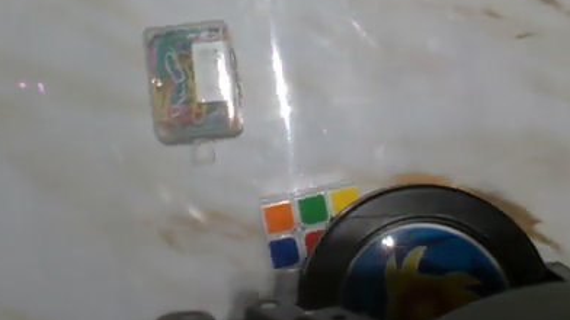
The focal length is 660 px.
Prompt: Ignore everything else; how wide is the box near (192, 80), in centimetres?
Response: around 5.3 centimetres

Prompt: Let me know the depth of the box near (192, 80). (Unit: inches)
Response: around 15.6 inches

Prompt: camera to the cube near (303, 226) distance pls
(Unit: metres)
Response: around 0.359 metres

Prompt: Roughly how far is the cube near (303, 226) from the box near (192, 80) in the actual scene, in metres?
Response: around 0.113 metres

